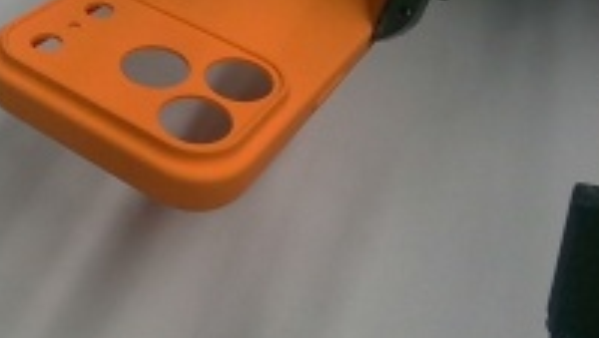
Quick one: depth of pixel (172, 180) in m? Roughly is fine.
0.13 metres
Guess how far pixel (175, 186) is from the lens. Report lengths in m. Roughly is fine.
0.13 metres
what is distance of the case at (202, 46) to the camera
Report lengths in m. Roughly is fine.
0.16 metres
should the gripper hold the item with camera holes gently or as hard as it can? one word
Gently
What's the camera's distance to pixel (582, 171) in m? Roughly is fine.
0.29 metres
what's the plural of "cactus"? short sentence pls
The plural of cactus is cacti, though cactuses is also accepted.
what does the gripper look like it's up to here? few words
Handling a phone case
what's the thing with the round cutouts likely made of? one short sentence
It looks like soft silicone or a matte plastic.
